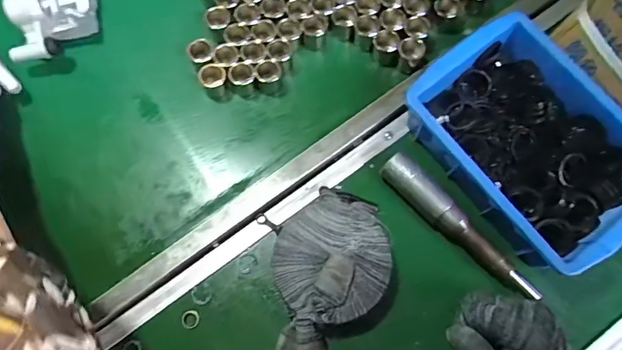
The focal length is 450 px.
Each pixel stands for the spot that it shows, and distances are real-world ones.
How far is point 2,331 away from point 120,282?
0.15 meters

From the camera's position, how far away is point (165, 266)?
0.41 meters

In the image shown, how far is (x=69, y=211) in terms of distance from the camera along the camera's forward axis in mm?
419

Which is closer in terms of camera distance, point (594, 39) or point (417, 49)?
point (594, 39)

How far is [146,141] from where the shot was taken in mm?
441

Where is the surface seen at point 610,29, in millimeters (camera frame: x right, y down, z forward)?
(237, -115, 362)

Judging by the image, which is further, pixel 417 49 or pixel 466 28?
pixel 466 28

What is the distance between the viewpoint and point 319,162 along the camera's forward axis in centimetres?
42.8

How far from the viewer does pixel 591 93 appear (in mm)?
391

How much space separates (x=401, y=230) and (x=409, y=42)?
0.589 ft

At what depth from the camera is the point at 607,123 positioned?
392 millimetres

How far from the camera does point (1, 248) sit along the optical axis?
291 mm

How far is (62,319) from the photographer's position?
0.28 metres

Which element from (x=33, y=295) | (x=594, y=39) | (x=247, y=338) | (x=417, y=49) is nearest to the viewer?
(x=33, y=295)

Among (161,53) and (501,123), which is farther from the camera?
(161,53)

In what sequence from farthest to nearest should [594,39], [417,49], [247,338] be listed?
[247,338], [417,49], [594,39]

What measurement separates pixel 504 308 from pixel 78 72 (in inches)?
18.06

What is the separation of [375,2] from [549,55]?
0.563 ft

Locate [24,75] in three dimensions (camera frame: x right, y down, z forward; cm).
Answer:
(-29.2, -10.1, 46.2)

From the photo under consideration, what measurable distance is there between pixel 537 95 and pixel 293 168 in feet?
0.78

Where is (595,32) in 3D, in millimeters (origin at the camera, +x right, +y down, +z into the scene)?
(235, -117, 377)

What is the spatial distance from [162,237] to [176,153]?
0.08m

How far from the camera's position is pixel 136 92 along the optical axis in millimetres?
460
